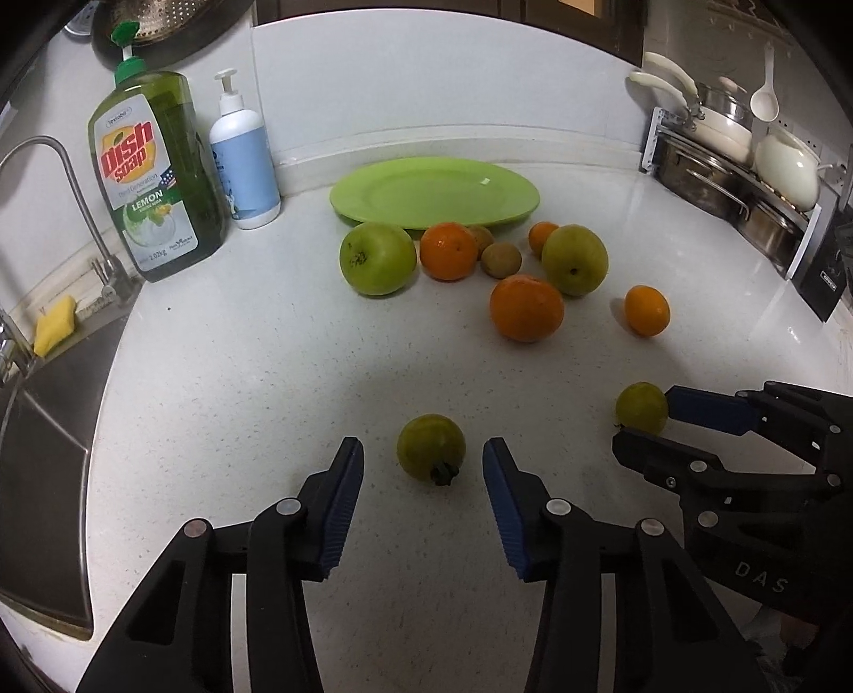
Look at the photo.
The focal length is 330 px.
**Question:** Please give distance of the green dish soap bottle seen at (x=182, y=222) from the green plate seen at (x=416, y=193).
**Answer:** ~0.248m

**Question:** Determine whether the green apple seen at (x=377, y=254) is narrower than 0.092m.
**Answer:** yes

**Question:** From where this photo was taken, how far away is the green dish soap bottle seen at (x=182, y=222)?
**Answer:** ~0.231m

